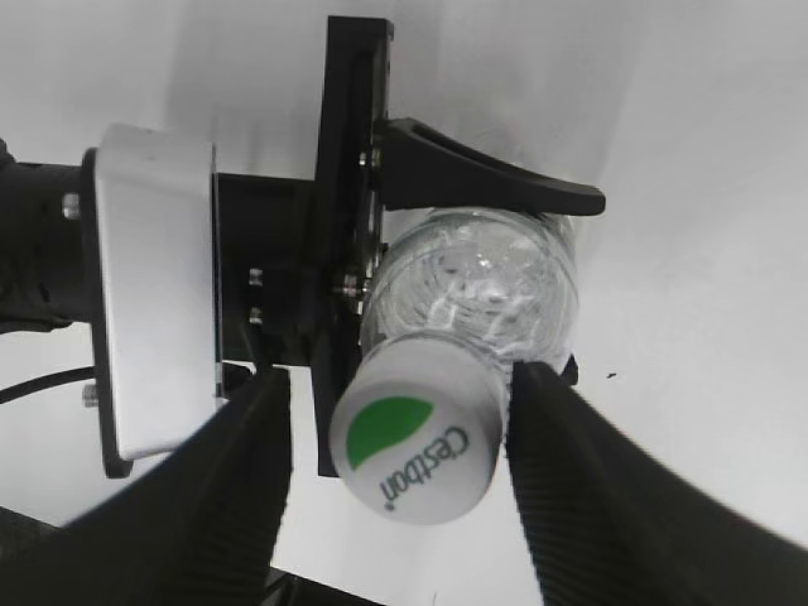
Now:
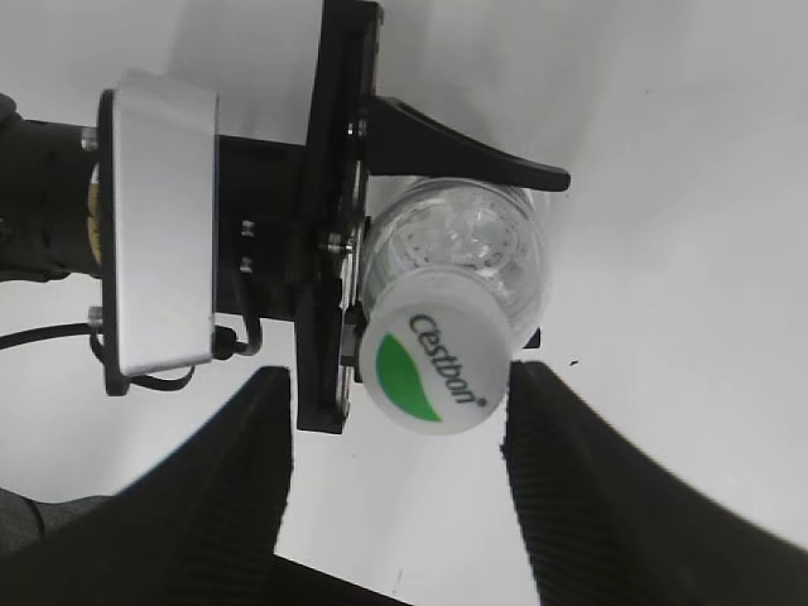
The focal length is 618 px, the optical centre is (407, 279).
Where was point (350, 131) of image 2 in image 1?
[362, 162]
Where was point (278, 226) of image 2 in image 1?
[288, 273]
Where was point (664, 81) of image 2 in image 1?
[703, 81]
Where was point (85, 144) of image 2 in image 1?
[68, 213]
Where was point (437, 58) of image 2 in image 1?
[452, 67]
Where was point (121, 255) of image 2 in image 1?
[113, 334]
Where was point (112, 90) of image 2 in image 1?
[96, 150]
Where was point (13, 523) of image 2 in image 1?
hidden
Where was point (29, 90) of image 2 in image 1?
[28, 118]
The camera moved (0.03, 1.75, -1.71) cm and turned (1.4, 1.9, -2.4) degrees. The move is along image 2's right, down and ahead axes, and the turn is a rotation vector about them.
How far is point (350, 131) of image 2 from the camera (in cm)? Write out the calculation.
Match in image 1: (362, 162)
Lens distortion: small
Without the rotation = (362, 162) rotated by (-1.4, -1.9, 2.4) degrees = (346, 175)
Shift in y = 175 − 131 = 44 px
Pixels from centre = 175 − 279 = -104 px
Depth = (focal length × move down − pixels from centre × move ahead) / shift = (618 × 1.75 − (-104) × (-1.71)) / 44 = (1081.5 − 177.84) / 44 = 903.66 / 44 = 20.5 cm
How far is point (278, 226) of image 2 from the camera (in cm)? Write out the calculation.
Match in image 1: (288, 273)
Lens distortion: small
Without the rotation = (288, 273) rotated by (-1.4, -1.9, 2.4) degrees = (267, 283)
Shift in y = 283 − 226 = 57 px
Pixels from centre = 283 − 279 = 4 px
Depth = (focal length × move down − pixels from centre × move ahead) / shift = (618 × 1.75 − 4 × (-1.71)) / 57 = (1081.5 − (-6.84)) / 57 = 1088.34 / 57 = 19.1 cm
